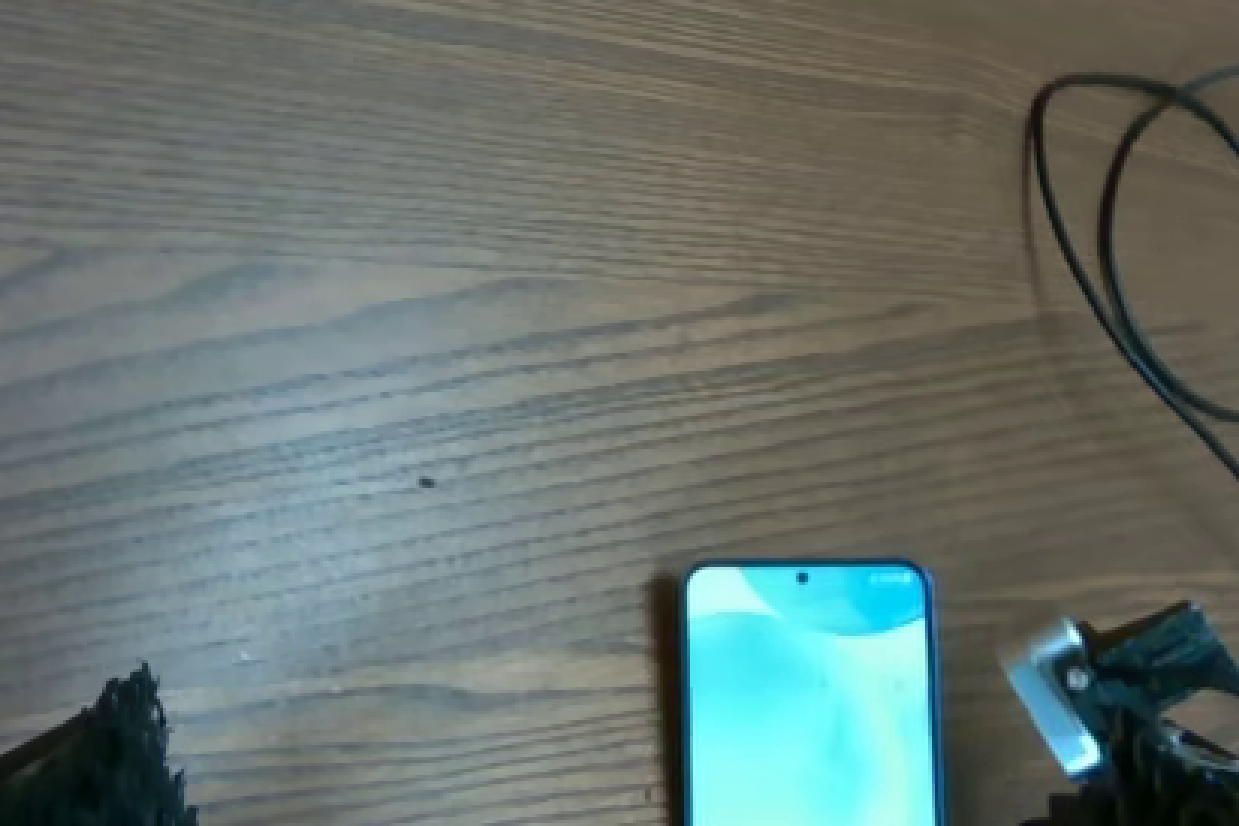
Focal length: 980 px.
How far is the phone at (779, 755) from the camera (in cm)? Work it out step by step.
Actual size ≈ 8.2 cm
Edges: (684, 757), (937, 753)
Size in pixels = √((937 − 684)² + (757 − 753)²) = 253 px
Depth = focal length × actual size / size in pixels = 980 × 8.2 / 253 = 31.8 cm
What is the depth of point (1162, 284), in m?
0.487
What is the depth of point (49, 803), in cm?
7.7
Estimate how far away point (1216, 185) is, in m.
0.528
